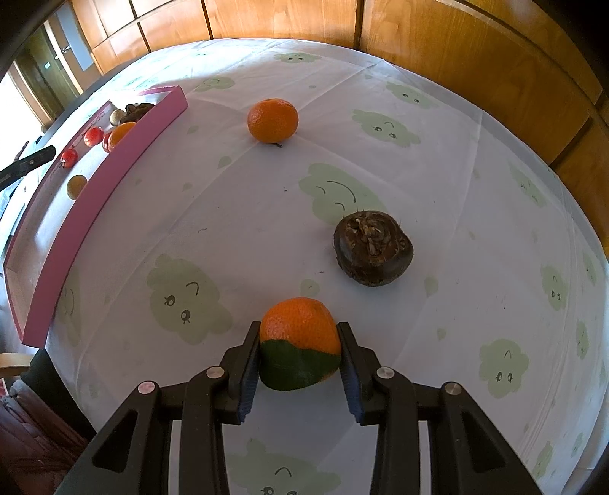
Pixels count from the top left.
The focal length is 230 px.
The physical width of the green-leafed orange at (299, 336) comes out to 3.5 centimeters.
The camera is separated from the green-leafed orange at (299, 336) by 9.5 centimeters.
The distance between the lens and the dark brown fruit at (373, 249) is 11.6 centimeters.
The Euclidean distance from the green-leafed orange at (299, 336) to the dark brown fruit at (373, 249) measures 5.7 centimeters.
